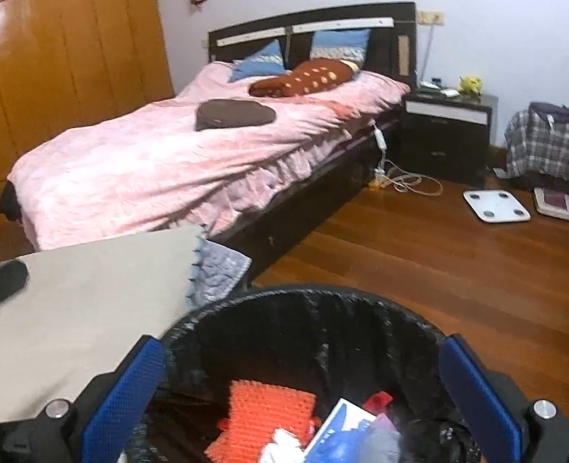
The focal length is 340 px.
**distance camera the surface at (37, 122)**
241 centimeters.

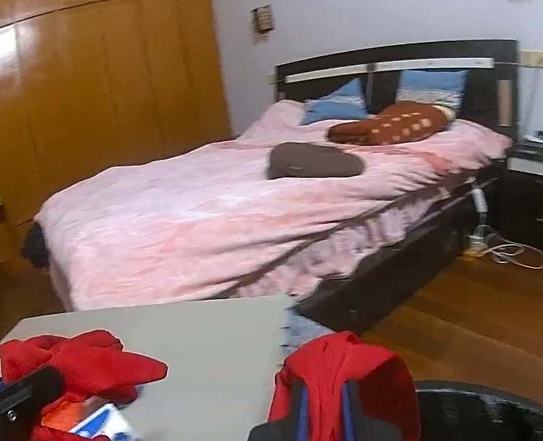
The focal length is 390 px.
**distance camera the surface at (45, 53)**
259 centimeters.

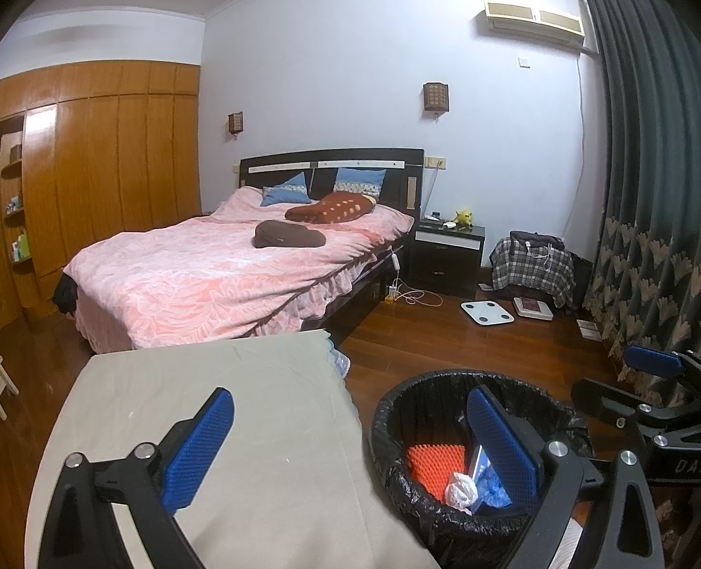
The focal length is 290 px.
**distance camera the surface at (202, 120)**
289 centimeters.

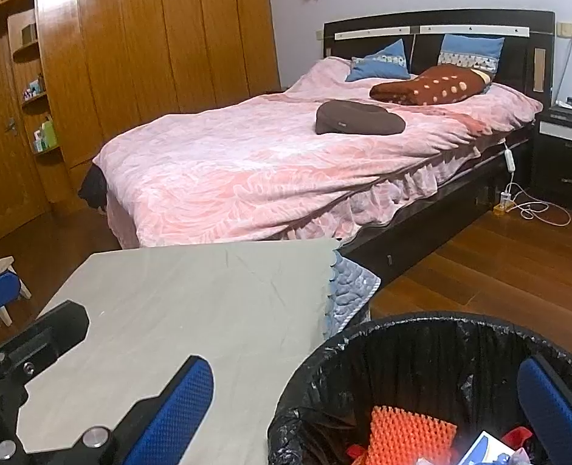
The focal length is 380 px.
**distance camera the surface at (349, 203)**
109 centimeters.

